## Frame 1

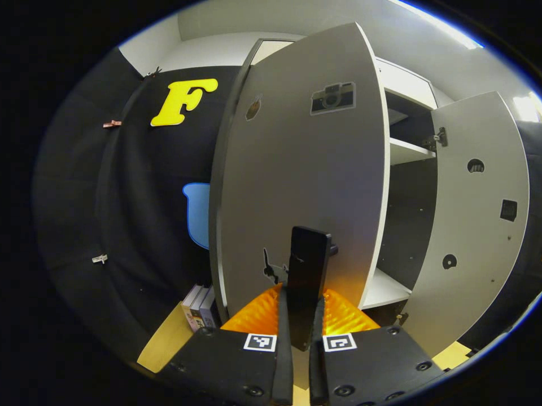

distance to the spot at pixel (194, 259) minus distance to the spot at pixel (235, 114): 405 mm
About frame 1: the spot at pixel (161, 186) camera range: 639 mm
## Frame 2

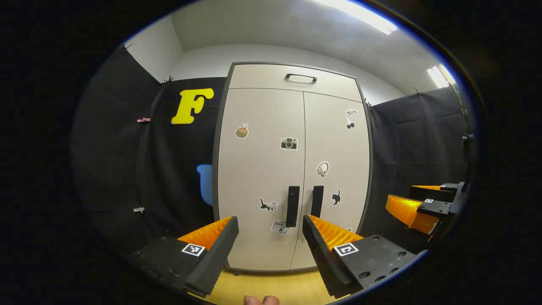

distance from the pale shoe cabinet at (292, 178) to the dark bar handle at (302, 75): 395 mm
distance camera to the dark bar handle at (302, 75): 402 mm
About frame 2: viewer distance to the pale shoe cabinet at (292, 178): 381 mm
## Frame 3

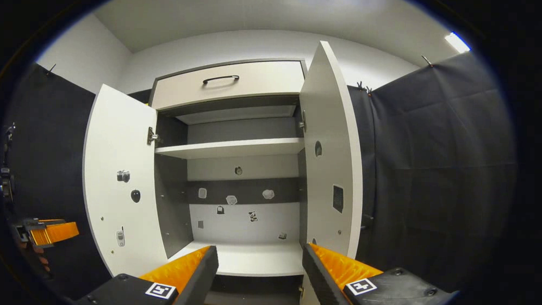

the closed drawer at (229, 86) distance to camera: 410 mm
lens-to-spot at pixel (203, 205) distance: 595 mm
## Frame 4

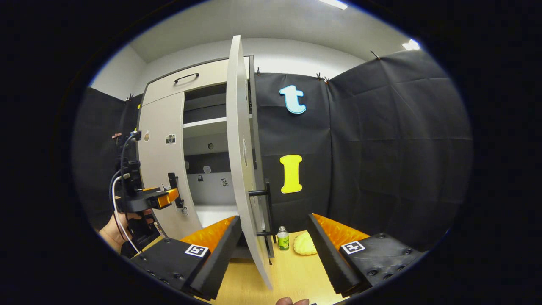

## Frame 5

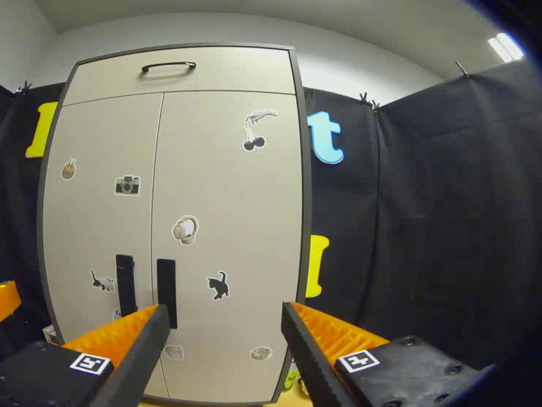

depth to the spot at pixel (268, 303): 404 mm
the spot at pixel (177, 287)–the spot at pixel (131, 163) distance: 298 mm
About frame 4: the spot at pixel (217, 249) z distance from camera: 65 mm
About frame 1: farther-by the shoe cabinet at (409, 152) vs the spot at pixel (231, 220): 70 mm
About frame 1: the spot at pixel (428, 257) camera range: 304 mm
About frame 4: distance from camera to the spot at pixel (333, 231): 86 mm
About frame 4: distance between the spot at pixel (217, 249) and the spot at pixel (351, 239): 106 mm
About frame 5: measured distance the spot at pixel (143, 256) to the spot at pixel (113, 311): 191 mm
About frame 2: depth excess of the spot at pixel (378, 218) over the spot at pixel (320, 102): 209 mm
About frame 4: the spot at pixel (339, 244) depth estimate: 65 mm
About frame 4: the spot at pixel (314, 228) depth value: 109 mm
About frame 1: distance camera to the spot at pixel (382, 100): 97 mm
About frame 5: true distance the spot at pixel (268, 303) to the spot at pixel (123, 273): 298 mm
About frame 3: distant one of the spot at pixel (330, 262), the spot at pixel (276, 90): the spot at pixel (276, 90)
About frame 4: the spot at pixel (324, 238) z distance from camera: 80 mm
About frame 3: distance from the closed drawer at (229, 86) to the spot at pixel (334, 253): 464 mm
